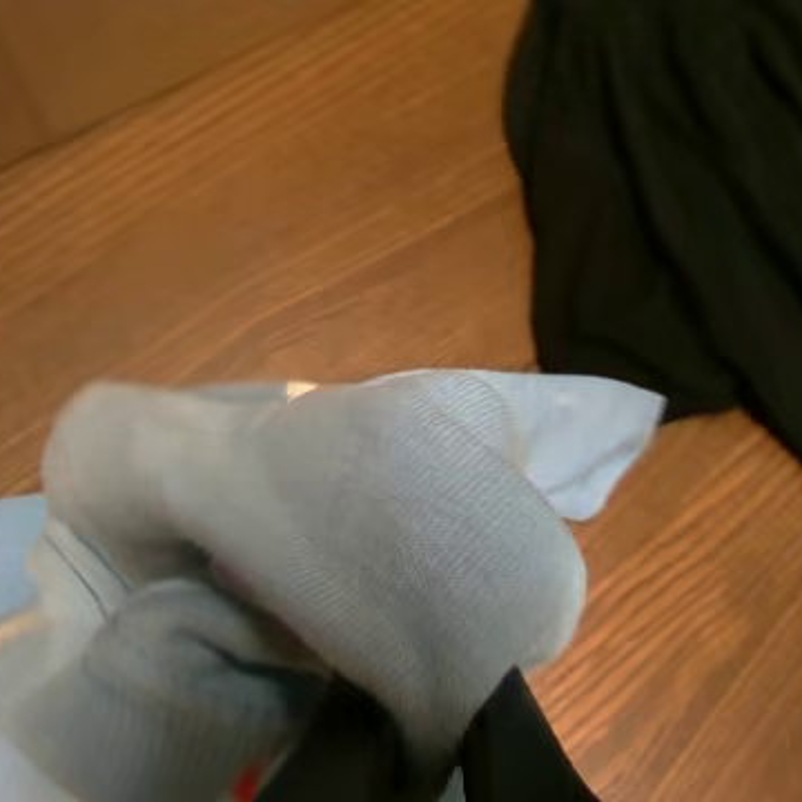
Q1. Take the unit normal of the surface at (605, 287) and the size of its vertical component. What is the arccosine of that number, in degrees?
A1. 4°

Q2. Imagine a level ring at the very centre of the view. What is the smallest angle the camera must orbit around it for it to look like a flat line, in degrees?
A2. 70°

